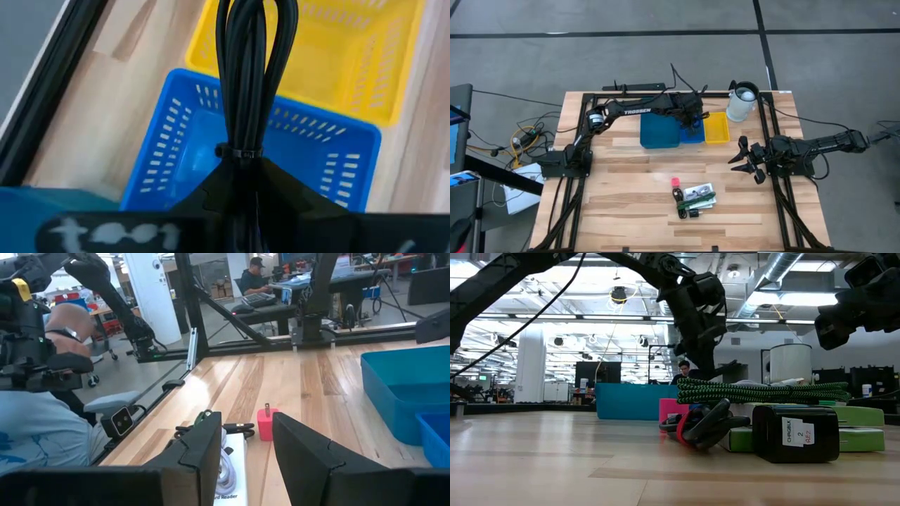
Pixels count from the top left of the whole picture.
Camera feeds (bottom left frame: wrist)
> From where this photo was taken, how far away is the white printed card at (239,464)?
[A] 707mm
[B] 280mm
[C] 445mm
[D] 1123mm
[B]
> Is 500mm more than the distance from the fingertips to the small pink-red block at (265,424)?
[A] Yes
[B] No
[A]
